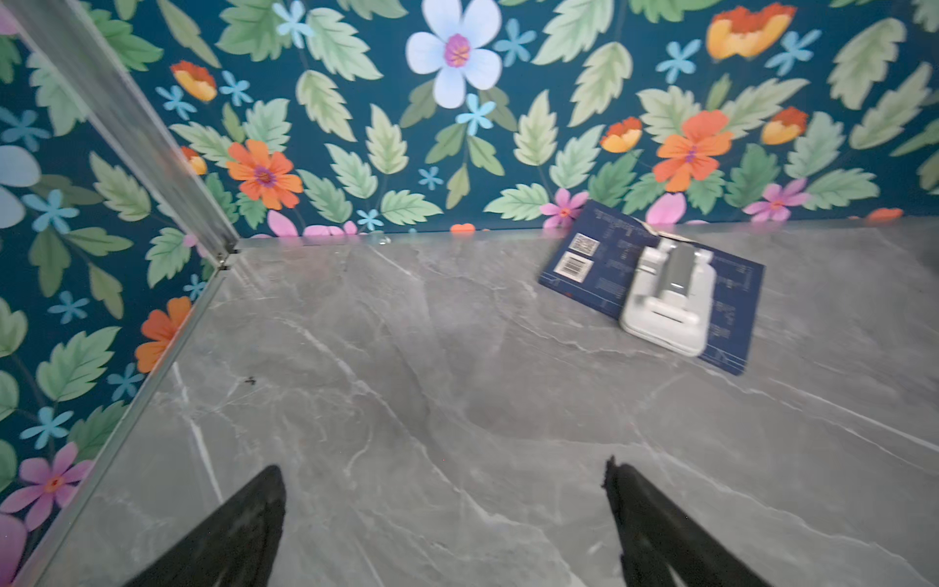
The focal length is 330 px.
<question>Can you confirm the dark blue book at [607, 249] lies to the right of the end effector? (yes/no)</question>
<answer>Yes.</answer>
